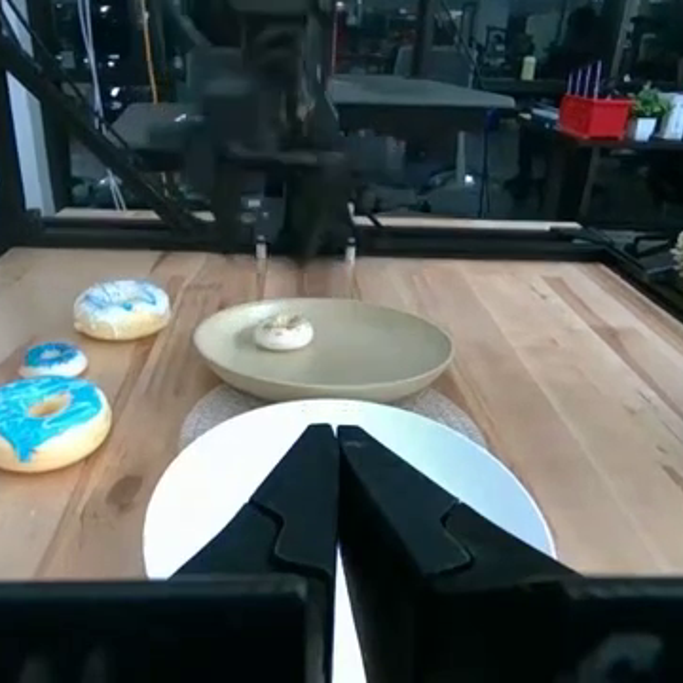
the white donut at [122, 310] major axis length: 8.1 cm
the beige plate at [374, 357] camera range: 49.0 cm
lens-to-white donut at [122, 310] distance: 52.7 cm
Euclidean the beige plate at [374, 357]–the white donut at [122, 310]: 21.6 cm
